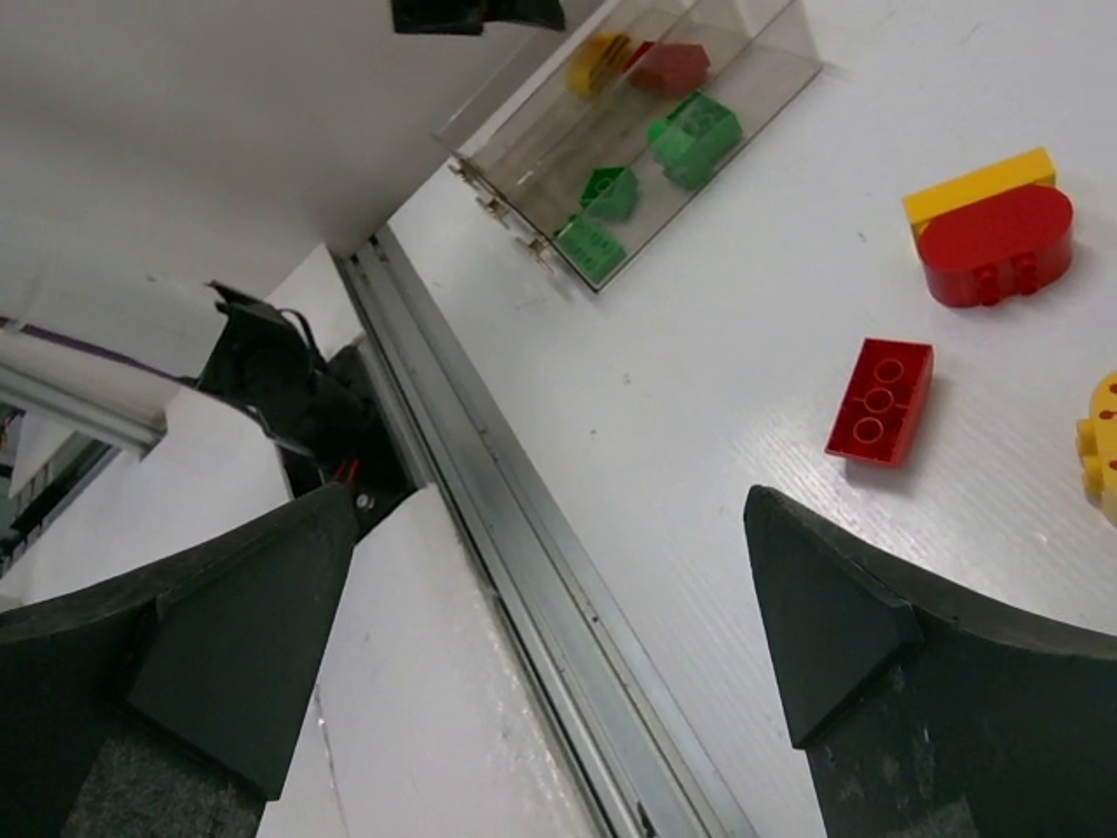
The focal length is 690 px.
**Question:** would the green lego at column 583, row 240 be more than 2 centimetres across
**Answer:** yes

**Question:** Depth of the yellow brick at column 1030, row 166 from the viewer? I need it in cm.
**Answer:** About 32.0 centimetres from the camera.

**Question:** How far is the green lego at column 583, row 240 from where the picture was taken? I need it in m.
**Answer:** Roughly 0.459 metres from the viewpoint.

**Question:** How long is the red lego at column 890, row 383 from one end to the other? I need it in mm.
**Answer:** 61 millimetres end to end.

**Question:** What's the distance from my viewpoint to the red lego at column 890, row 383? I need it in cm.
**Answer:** Approximately 32.1 centimetres.

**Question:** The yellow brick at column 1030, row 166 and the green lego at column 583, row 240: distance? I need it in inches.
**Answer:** About 9.9 inches, straight-line.

